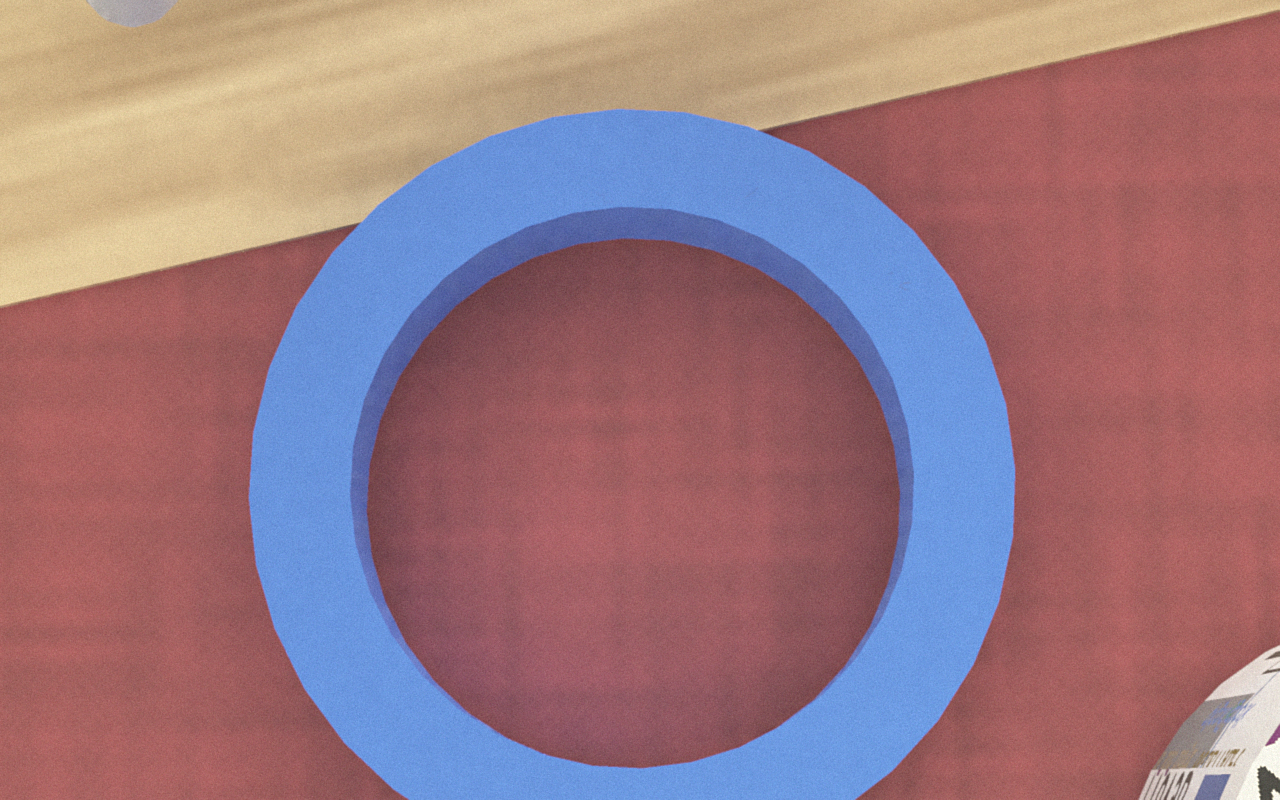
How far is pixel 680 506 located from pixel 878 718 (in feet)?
0.157

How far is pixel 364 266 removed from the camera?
0.417m

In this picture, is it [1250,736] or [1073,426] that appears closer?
[1250,736]

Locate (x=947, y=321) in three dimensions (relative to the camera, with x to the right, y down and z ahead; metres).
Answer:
(0.042, -0.011, 0.416)

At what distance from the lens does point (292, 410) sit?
414 millimetres

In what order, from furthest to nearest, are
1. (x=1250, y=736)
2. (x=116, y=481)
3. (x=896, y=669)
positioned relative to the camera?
1. (x=116, y=481)
2. (x=896, y=669)
3. (x=1250, y=736)

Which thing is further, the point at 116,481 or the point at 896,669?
the point at 116,481

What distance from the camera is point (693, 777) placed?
408 mm

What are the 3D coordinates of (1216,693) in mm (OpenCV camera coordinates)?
(80, 41, 425)

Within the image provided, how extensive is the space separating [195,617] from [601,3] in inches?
4.18

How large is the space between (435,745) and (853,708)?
0.056 metres

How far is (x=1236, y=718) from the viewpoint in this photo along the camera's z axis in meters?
0.388

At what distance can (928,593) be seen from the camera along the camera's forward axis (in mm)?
411

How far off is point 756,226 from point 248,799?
4.26 inches

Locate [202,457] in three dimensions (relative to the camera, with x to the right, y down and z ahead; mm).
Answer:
(-63, 8, 440)

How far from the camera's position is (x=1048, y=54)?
0.445 metres

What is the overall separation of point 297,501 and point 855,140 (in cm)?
9.8

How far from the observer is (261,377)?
1.447ft

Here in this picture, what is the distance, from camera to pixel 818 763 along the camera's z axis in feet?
1.339

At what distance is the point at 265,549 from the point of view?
0.412m

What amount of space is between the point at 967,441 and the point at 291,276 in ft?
0.334

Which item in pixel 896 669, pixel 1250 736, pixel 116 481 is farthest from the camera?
pixel 116 481

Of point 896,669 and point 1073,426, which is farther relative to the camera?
point 1073,426
